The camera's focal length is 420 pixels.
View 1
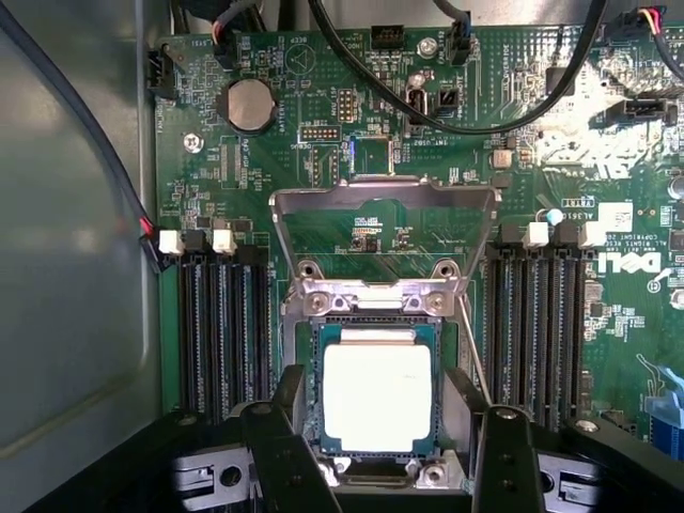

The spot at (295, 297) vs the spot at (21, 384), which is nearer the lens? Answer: the spot at (21, 384)
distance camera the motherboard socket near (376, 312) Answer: around 16.8 centimeters
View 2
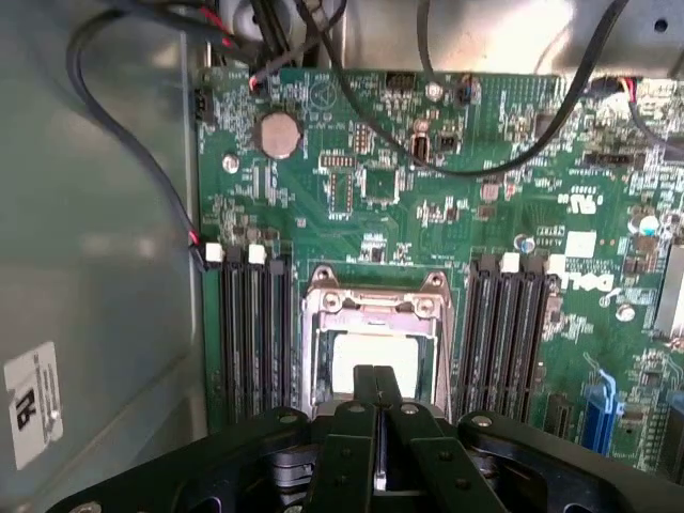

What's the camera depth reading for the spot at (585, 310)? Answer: around 20.8 centimeters
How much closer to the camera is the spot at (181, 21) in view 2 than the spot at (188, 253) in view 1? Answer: 2.9 centimeters
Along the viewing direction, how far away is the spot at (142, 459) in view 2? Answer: around 17.7 centimeters
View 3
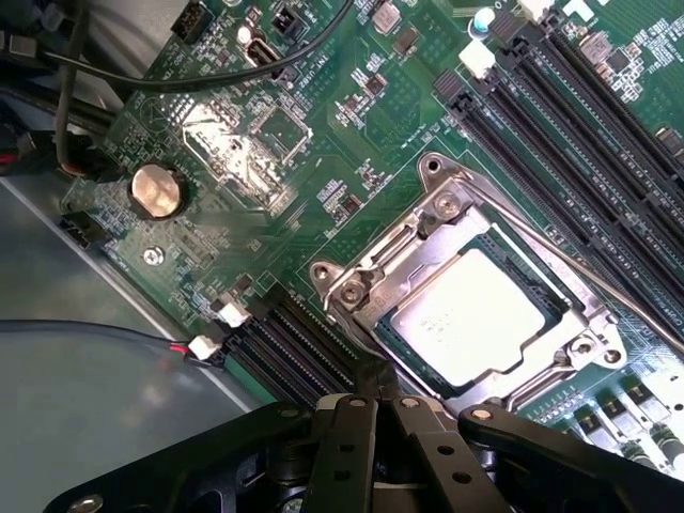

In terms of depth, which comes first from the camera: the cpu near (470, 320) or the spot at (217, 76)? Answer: the spot at (217, 76)
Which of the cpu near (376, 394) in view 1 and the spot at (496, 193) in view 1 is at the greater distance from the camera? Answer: the cpu near (376, 394) in view 1
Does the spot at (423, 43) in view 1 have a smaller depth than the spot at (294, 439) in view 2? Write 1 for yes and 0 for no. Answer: 0
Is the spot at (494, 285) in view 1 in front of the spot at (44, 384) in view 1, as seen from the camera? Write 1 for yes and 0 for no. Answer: 0
